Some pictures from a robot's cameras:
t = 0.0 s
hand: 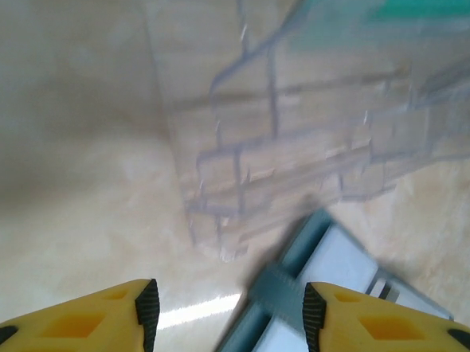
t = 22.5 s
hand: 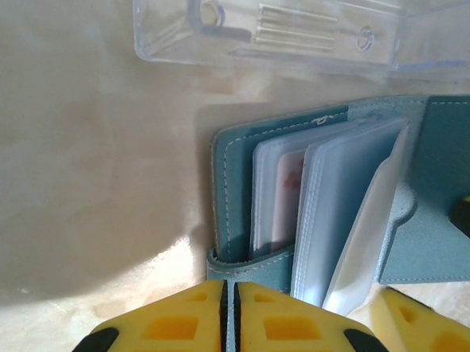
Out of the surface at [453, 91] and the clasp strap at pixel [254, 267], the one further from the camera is the surface at [453, 91].
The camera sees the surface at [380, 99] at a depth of 12 cm.
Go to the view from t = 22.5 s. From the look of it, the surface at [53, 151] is 7 cm from the camera.
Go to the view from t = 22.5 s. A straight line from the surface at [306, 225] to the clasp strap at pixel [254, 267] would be 2 cm long.
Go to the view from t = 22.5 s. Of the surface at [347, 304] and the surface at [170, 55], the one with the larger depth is the surface at [347, 304].
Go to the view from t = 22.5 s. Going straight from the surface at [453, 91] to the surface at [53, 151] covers 18 cm.
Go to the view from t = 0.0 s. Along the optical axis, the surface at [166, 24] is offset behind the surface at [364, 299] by 5 cm.
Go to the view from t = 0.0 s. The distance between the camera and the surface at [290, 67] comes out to 16 cm.
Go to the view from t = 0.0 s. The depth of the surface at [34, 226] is 12 cm.
